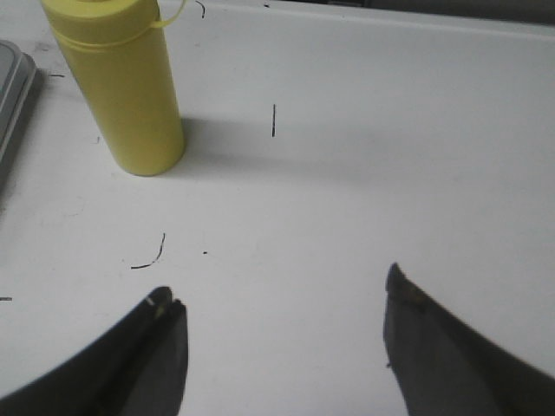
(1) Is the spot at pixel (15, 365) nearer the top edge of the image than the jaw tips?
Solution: no
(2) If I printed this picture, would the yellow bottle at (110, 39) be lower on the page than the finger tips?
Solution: no
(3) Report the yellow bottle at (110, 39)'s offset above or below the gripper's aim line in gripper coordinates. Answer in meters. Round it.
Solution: up by 0.07m
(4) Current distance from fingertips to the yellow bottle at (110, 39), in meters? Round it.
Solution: approx 0.19m
